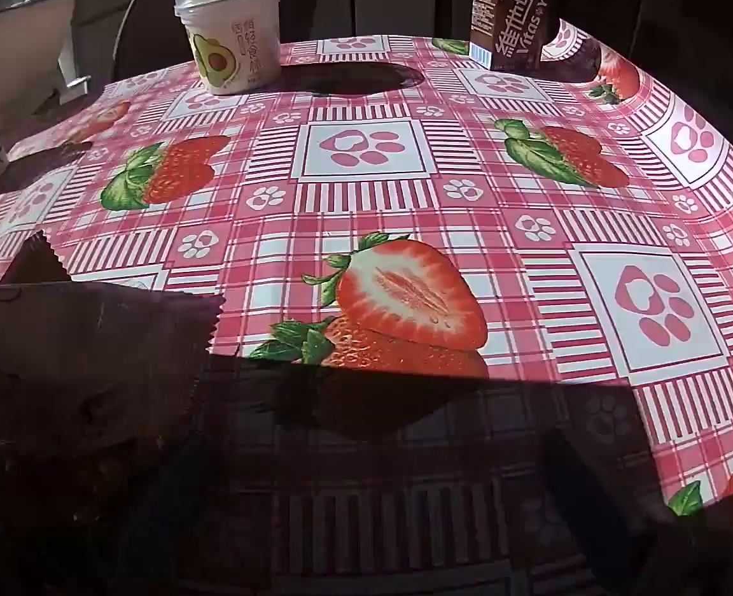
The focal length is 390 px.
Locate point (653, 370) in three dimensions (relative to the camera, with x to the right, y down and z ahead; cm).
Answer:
(12.6, 3.0, 13.7)

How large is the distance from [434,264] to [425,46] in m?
0.33

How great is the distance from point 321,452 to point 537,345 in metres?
0.09

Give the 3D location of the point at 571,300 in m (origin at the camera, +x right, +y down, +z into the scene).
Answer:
(0.092, 0.000, 0.160)

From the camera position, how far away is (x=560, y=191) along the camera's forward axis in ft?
0.68

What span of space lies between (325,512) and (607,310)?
0.15 m

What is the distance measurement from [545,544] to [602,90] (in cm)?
39.4

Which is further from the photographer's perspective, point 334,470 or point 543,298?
point 543,298

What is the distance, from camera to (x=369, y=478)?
11.8cm

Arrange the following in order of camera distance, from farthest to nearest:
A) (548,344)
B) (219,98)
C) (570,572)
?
1. (219,98)
2. (548,344)
3. (570,572)

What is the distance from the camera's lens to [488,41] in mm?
306

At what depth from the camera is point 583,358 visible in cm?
14.3

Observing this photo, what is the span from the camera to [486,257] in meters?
0.18

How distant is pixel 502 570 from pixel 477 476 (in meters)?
0.03

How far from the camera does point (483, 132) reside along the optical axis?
24.7 centimetres

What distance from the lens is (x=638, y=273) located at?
170 mm

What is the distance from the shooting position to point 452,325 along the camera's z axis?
154mm

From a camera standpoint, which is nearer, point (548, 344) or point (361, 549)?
point (361, 549)

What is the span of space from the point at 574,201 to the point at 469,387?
14.0 centimetres

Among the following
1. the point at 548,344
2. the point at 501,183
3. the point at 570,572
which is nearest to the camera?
the point at 570,572

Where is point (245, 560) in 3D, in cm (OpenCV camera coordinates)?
(-3.9, 8.3, 10.0)

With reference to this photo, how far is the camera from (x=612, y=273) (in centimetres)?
17.0

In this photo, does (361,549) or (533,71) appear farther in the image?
(533,71)
